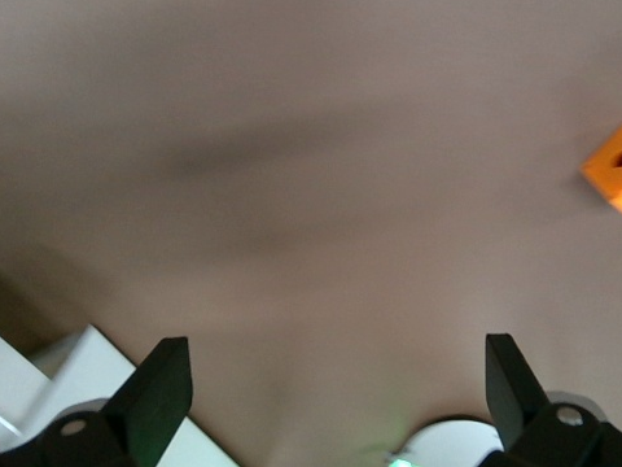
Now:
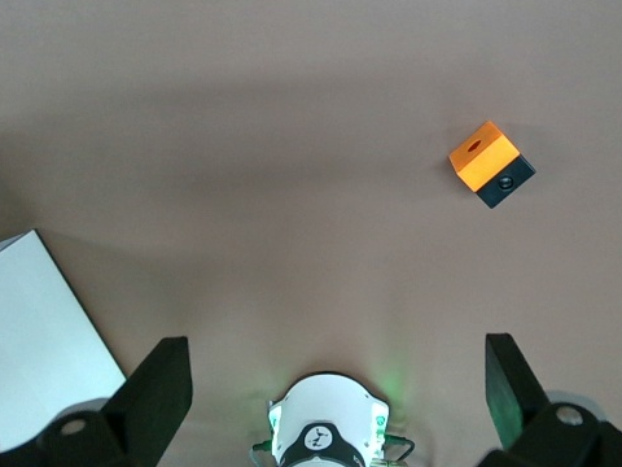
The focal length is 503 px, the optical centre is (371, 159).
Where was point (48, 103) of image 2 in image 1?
[76, 183]
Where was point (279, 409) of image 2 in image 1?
[401, 462]
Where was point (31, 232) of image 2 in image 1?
[92, 330]
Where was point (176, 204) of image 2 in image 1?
[253, 271]
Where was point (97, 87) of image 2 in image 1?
[132, 155]
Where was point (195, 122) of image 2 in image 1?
[259, 177]
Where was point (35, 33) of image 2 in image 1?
[40, 102]
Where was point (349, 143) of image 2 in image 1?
[455, 172]
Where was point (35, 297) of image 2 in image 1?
hidden
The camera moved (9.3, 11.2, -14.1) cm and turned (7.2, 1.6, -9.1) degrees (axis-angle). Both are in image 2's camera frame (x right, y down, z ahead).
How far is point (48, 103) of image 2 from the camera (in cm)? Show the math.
In image 1: (76, 183)
Lens distortion: small
With the camera's turn undone = (76, 183) rotated by (-7.2, -1.6, 9.1) degrees = (49, 198)
Shift in y = 198 - 103 = 95 px
Pixels from centre = 198 - 159 = 39 px
Depth = (focal length × move down - pixels from centre × move ahead) / shift = (503 × 11.2 - 39 × (-14.1)) / 95 = (5633.6 - (-549.9)) / 95 = 6183.5 / 95 = 65.1 cm
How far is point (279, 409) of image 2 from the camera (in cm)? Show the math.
In image 1: (401, 462)
Lens distortion: small
With the camera's turn undone = (401, 462) rotated by (-7.2, -1.6, 9.1) degrees = (331, 555)
Shift in y = 555 - 409 = 146 px
Pixels from centre = 555 - 159 = 396 px
Depth = (focal length × move down - pixels from centre × move ahead) / shift = (503 × 11.2 - 396 × (-14.1)) / 146 = (5633.6 - (-5583.6)) / 146 = 11217.2 / 146 = 76.8 cm
